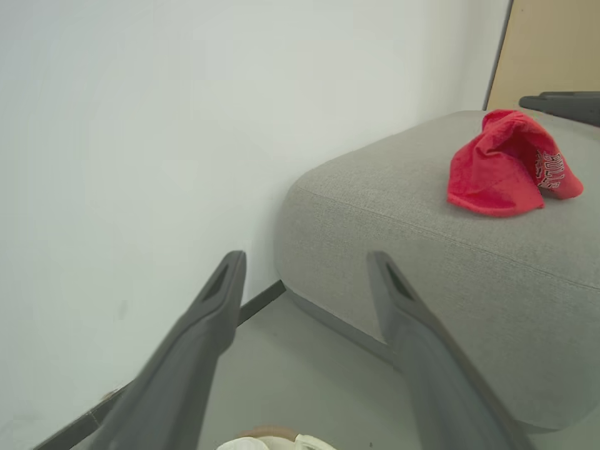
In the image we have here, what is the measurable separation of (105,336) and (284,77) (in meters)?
0.52

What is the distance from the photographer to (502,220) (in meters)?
0.40

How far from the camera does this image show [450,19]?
96.7 cm

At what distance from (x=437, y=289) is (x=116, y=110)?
0.47 m

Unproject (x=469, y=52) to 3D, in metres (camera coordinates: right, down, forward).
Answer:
(0.696, -0.711, 1.193)

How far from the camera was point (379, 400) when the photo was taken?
0.55 m

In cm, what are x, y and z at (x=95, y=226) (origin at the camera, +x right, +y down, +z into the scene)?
(-26.9, 0.2, 41.0)

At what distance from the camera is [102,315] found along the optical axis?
1.510ft

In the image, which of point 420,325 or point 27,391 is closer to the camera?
point 420,325

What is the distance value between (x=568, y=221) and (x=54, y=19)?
643 mm

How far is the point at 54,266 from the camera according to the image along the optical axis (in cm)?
38.8

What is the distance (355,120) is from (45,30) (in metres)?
0.61

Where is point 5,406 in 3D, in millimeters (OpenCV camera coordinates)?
(-389, 240, 399)

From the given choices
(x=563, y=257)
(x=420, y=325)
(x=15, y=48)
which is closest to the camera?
(x=420, y=325)

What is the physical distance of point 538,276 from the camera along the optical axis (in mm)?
346

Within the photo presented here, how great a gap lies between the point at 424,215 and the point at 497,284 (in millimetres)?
126

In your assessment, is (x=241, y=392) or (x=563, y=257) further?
(x=241, y=392)

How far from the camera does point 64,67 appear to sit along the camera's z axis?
0.32 metres

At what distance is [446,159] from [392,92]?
0.37 m

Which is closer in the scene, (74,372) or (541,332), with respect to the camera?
(541,332)

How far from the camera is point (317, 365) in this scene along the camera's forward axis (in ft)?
2.02

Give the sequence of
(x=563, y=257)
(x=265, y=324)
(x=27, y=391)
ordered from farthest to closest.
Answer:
1. (x=265, y=324)
2. (x=27, y=391)
3. (x=563, y=257)

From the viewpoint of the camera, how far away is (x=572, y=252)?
34.4cm
